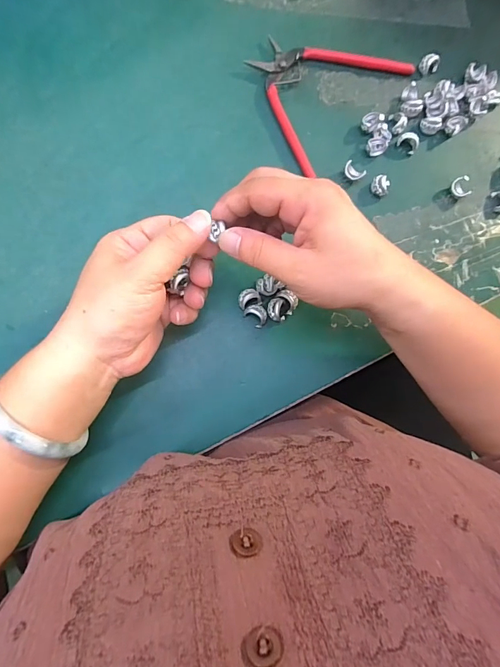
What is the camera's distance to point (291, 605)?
0.152m

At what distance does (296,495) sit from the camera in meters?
0.188

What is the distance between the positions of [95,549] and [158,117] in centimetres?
31.5

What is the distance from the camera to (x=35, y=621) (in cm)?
15.3

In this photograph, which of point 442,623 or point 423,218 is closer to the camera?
point 442,623

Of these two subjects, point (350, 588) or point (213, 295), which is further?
point (213, 295)

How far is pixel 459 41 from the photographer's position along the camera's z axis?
0.353 m

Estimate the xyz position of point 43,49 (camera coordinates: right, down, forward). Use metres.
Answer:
(-0.176, -0.242, 0.311)

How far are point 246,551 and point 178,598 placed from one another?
32mm

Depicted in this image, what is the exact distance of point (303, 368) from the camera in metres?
0.301

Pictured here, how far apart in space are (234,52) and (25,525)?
402 millimetres

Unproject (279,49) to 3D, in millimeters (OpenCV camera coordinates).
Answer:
(26, -250, 327)

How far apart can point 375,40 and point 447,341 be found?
0.972 feet

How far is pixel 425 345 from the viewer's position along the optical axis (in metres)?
0.235

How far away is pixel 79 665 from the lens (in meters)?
0.137

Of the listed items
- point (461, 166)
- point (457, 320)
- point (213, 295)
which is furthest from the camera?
point (461, 166)

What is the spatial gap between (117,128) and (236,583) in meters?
0.329

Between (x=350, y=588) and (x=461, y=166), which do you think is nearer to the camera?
(x=350, y=588)

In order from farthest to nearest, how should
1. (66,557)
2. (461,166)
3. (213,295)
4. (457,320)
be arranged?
(461,166) → (213,295) → (457,320) → (66,557)

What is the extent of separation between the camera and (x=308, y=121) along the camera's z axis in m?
0.329

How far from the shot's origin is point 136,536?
0.577 ft

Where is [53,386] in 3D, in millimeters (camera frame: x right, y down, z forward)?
(-106, 28, 204)

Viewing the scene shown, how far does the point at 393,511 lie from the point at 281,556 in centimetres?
5.3
